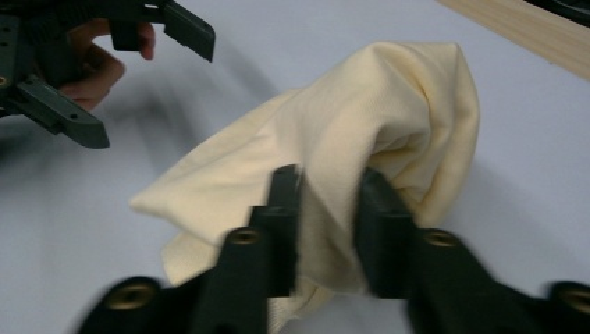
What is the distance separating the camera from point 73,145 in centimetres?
28.4

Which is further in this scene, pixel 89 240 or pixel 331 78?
pixel 89 240

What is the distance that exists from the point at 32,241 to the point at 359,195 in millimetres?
269

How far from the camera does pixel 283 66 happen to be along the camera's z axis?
30.2 cm

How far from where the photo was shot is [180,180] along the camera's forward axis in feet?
0.477

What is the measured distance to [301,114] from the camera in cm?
11.7

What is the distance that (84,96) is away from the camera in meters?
0.226

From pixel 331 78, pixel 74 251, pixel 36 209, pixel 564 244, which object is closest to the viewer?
pixel 331 78

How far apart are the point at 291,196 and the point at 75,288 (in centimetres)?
20.9

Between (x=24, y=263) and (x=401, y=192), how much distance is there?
269 millimetres

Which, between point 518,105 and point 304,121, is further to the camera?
point 518,105

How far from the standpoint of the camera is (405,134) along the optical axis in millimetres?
89

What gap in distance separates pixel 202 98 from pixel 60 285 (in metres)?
0.186

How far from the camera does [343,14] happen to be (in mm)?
335

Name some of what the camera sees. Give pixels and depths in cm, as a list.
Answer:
- cloth [390,117]: 8.2 cm

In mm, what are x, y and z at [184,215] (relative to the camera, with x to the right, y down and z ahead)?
(-45, 20, 123)

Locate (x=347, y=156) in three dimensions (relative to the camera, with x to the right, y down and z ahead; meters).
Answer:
(0.014, -0.003, 0.083)

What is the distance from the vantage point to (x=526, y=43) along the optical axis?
0.984 ft
